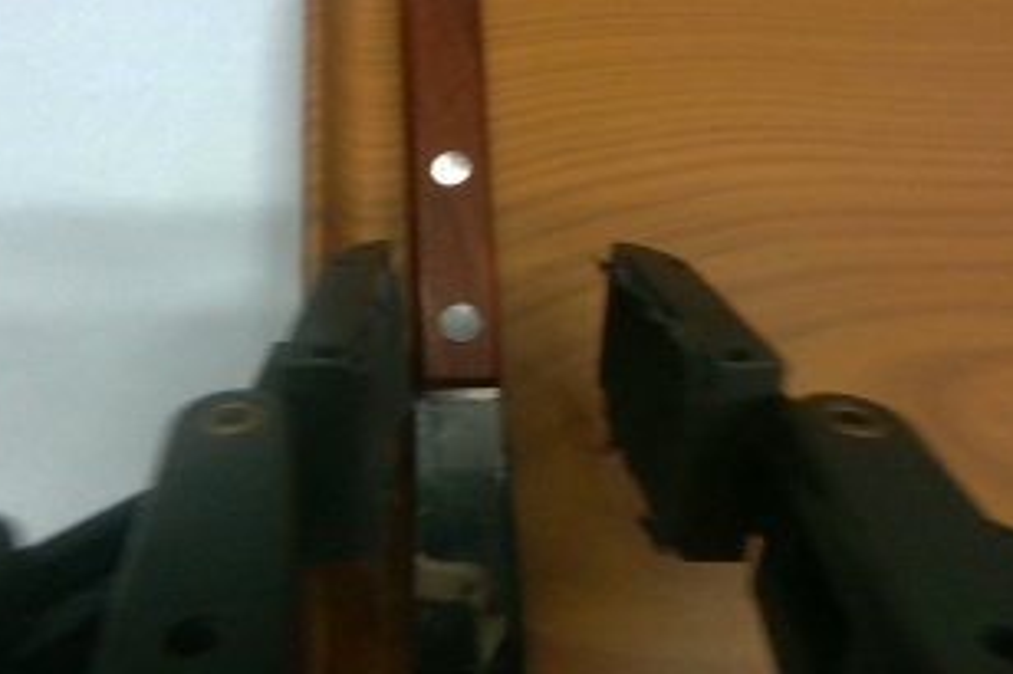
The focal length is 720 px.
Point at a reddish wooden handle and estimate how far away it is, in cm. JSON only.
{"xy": [445, 90], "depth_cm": 12.8}
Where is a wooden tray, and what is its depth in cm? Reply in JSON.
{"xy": [810, 67], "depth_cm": 14.9}
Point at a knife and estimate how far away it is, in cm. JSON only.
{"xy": [465, 560], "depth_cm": 8.3}
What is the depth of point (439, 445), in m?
0.090
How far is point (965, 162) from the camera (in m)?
0.142
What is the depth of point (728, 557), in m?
0.077
